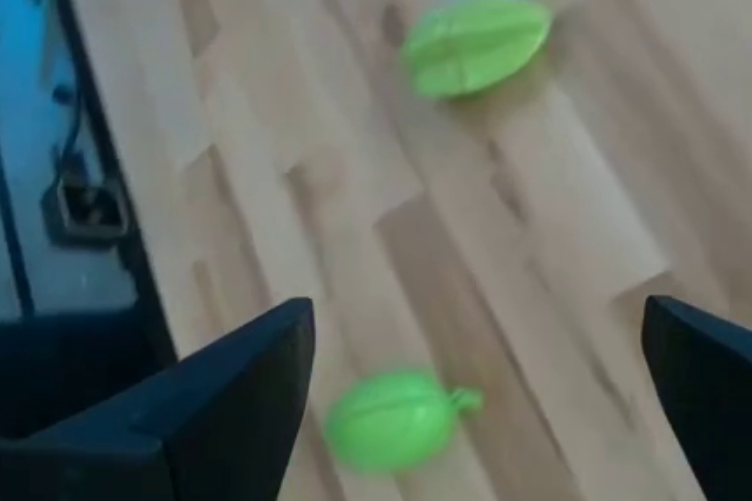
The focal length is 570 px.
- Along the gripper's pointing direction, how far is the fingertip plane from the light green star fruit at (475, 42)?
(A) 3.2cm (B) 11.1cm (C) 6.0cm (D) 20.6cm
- D
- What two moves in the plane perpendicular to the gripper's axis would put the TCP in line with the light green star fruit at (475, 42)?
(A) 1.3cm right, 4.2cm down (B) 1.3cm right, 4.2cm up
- B
